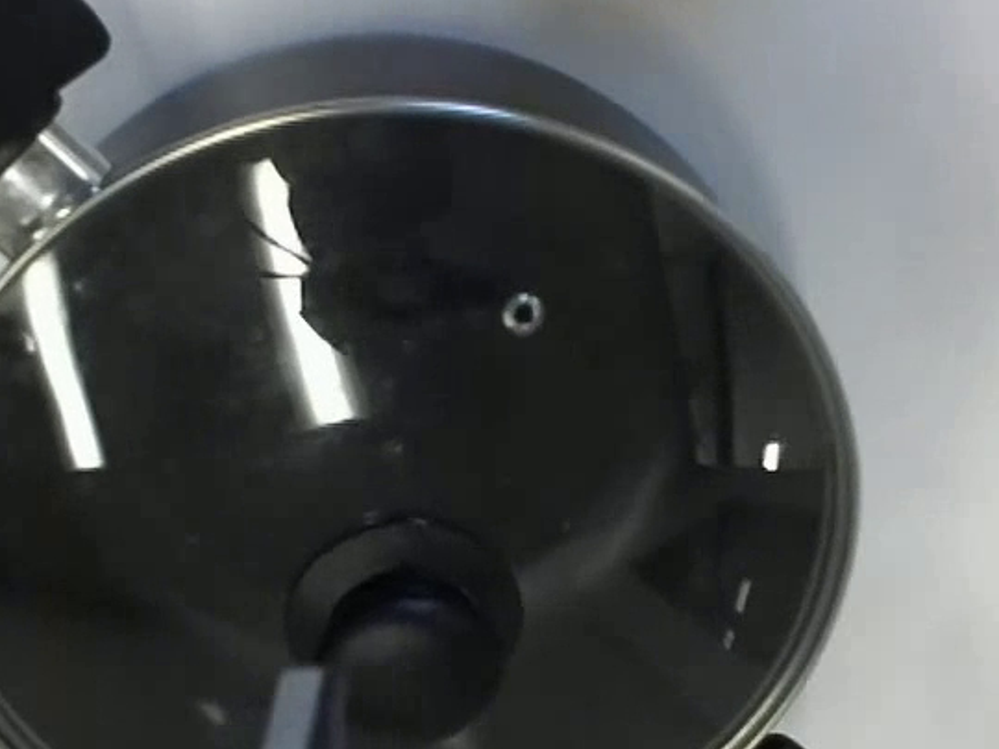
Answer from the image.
Is the 90 millimetres finger gap wide enough to fit the dark round knob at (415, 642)?
Answer: yes
Should the lid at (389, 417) go down or up in the frame in order to reach the dark round knob?
Answer: down
